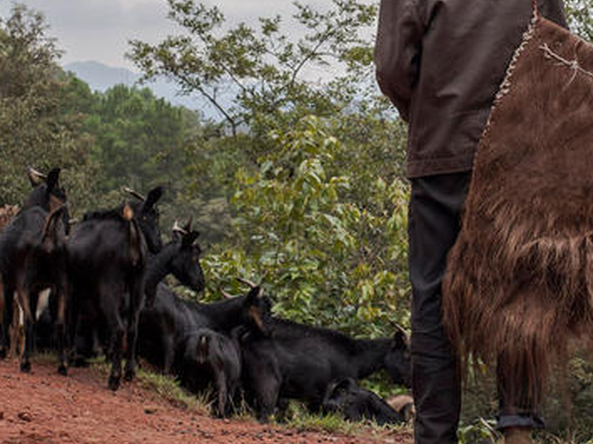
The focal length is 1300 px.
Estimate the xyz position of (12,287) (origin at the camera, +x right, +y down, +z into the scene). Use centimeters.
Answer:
(-193, 44, 906)

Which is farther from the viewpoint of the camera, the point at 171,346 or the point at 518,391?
the point at 171,346

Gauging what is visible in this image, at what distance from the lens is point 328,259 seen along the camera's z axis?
12.5 metres

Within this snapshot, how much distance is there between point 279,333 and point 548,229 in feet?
18.2

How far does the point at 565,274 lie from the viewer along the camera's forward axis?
5702mm

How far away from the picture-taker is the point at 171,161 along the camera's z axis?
58.6 metres

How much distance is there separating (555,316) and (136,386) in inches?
167

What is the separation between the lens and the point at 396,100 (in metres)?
6.11

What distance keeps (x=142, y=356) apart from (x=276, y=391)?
4.18 feet

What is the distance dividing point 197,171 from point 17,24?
1431cm

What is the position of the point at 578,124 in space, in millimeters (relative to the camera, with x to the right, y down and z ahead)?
(1262, -435, 5753)

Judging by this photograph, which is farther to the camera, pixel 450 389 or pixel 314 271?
pixel 314 271

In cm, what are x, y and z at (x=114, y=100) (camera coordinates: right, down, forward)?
(-945, -632, 6795)

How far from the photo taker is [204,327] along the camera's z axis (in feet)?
35.0

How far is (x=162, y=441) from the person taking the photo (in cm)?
586

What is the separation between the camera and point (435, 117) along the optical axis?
5.88 meters

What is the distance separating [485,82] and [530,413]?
58.6 inches

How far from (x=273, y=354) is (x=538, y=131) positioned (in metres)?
5.38

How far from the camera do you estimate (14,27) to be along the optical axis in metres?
38.8

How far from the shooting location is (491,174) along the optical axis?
223 inches

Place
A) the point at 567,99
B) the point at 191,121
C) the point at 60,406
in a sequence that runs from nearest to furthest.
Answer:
1. the point at 567,99
2. the point at 60,406
3. the point at 191,121

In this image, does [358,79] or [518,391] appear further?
[358,79]

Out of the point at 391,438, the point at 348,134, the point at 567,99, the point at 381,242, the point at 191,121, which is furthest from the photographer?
the point at 191,121
